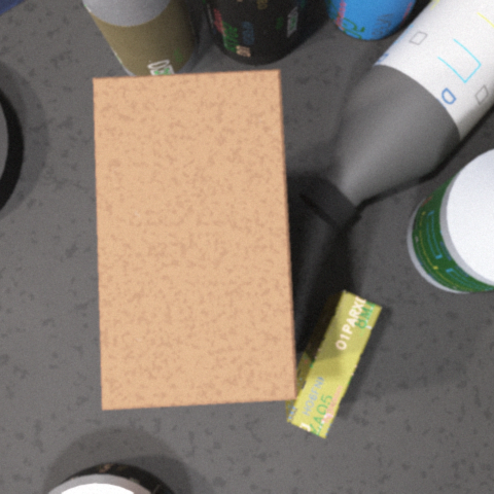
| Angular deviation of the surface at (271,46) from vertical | 0 deg |
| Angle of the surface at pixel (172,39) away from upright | 0 deg |
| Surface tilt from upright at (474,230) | 34 deg |
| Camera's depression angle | 84 deg |
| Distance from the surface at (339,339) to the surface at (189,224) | 0.13 m |
